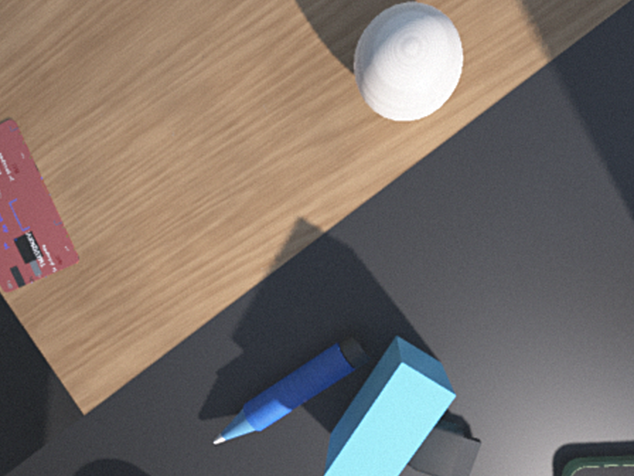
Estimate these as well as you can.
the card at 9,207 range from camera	27.7 cm.
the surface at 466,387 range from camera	25.6 cm.
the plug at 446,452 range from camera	24.8 cm.
